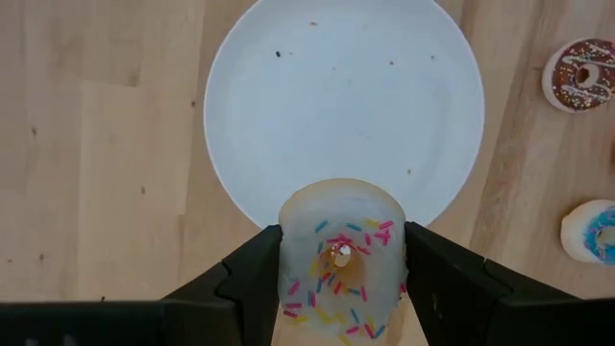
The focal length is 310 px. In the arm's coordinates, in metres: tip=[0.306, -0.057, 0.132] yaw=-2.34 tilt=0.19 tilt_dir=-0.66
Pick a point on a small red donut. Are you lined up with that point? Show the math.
Small red donut: at (579, 68)
Where the gripper would land: (338, 230)
Gap right in the image ≈ 0.171 m
Gap up in the image ≈ 0.075 m
Image right, in the arm's axes = (cos(yaw), sin(yaw)) = (cos(-2.34), sin(-2.34)) = (-0.696, -0.718)
Image up, in the arm's axes = (-sin(yaw), cos(yaw)) = (0.718, -0.696)
Move = gap right × image right + gap up × image up = 0.171 × (-0.696, -0.718) + 0.075 × (0.718, -0.696) = (-0.065, -0.175) m
New position = tip + move = (0.306, -0.057) + (-0.065, -0.175) = (0.241, -0.232) m
Distance to move = √((-0.065)² + (-0.175)²) = 0.187 m
Lined up (within 0.02 m)? 0.187 ≥ 0.02, so no
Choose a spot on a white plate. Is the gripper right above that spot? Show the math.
White plate: at (359, 109)
Where the gripper would land: (338, 230)
Gap right in the image ≈ 0.025 m
Gap up in the image ≈ 0.049 m
Image right, in the arm's axes = (cos(yaw), sin(yaw)) = (cos(-2.34), sin(-2.34)) = (-0.696, -0.718)
Image up, in the arm's axes = (-sin(yaw), cos(yaw)) = (0.718, -0.696)
Move = gap right × image right + gap up × image up = 0.025 × (-0.696, -0.718) + 0.049 × (0.718, -0.696) = (0.018, -0.052) m
New position = tip + move = (0.306, -0.057) + (0.018, -0.052) = (0.324, -0.109) m
Distance to move = √(0.018² + (-0.052)²) = 0.055 m
Lined up (within 0.02 m)? 0.055 ≥ 0.02, so no
